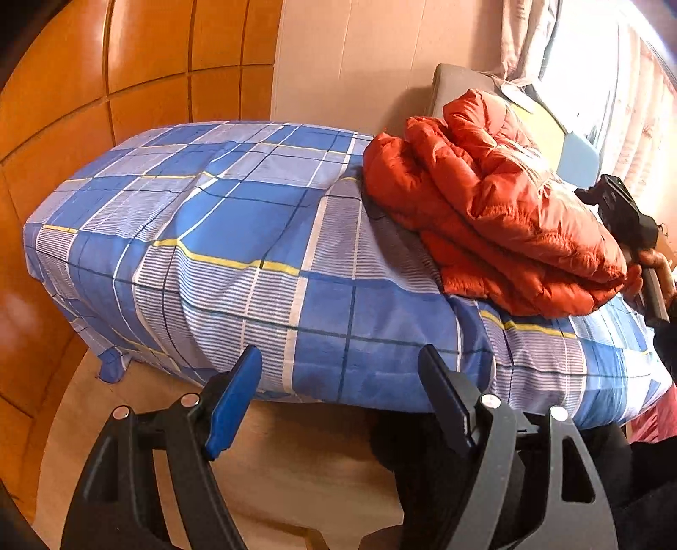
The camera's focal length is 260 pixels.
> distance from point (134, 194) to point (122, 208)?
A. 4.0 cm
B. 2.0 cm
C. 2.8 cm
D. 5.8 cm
A.
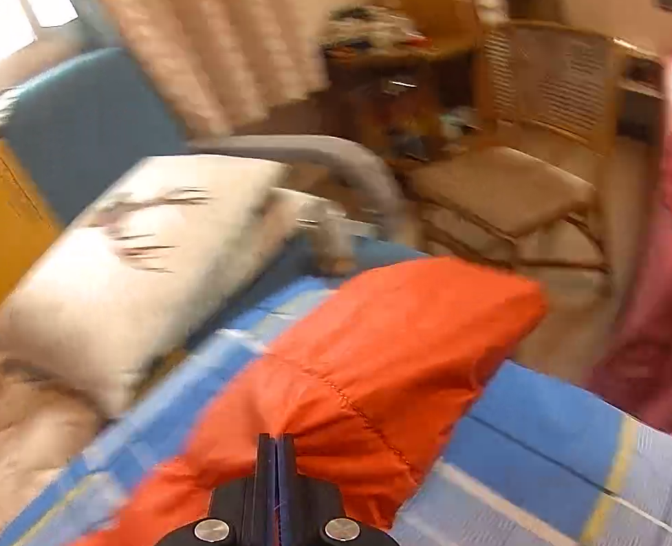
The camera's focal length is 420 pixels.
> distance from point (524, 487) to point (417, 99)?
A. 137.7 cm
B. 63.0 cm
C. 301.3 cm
A.
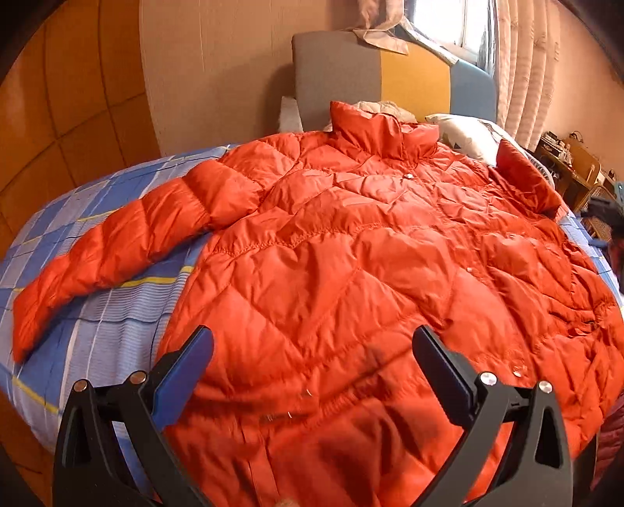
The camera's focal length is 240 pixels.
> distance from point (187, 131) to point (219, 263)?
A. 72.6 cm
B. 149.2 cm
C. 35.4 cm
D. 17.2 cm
B.
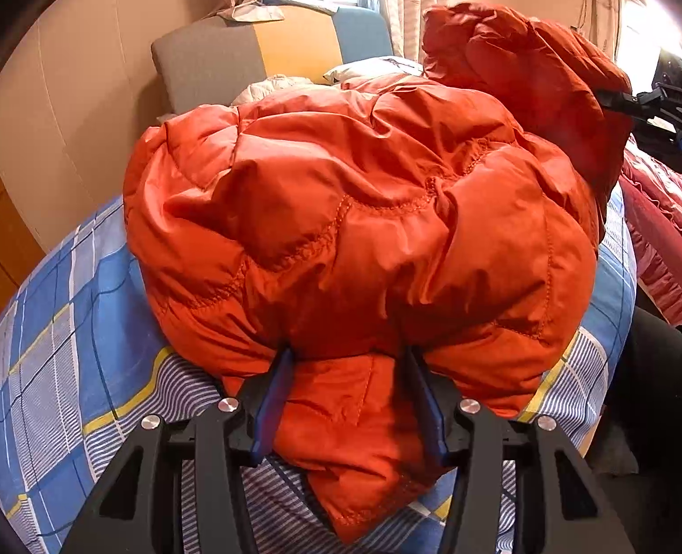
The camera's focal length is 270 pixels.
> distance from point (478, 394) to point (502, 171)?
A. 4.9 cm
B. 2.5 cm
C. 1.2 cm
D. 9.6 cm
D.
